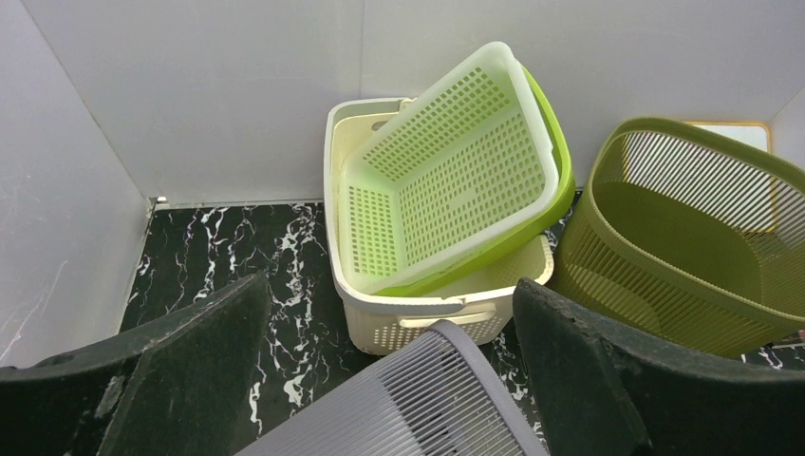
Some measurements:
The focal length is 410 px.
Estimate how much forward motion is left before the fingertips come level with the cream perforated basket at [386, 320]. 14.7 cm.
